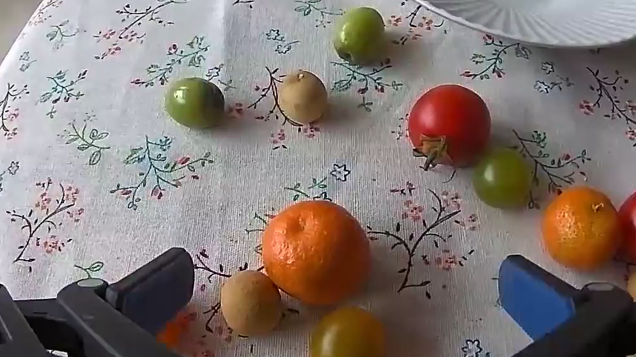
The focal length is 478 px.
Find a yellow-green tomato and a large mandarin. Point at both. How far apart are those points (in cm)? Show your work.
Yellow-green tomato: pixel (349, 344), depth ≈ 16.3 cm
Large mandarin: pixel (315, 253), depth ≈ 17.3 cm
Gap across the image ≈ 3.5 cm
Depth gap = 17.3 - 16.3 = 1.0 cm
Total distance = √(gap across the image² + depth gap²) = √(3.5² + 1.0²) = 3.6 cm
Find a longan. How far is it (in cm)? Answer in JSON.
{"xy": [249, 302], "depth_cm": 17.5}
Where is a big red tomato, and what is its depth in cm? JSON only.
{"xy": [449, 126], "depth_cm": 20.9}
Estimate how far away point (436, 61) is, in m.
0.271
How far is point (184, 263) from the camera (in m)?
0.130
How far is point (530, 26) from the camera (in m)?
0.250
